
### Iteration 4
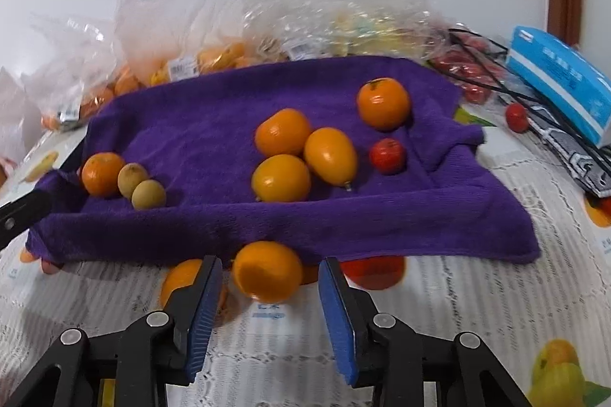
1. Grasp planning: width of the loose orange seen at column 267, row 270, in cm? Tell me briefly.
About 3.4cm.

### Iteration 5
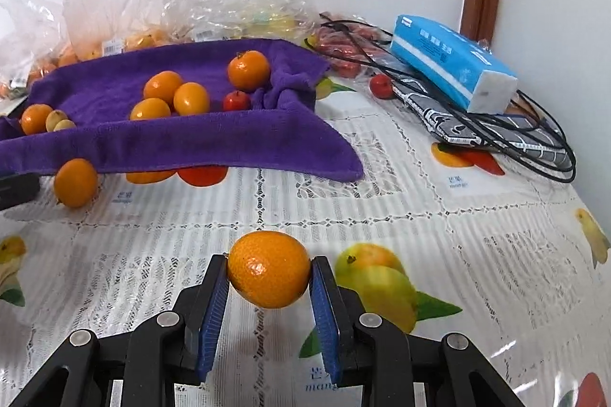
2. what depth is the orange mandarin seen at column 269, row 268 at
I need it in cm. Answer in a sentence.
I'd say 10.0cm.
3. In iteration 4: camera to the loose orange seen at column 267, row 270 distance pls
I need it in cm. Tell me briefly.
Approximately 13.3cm.
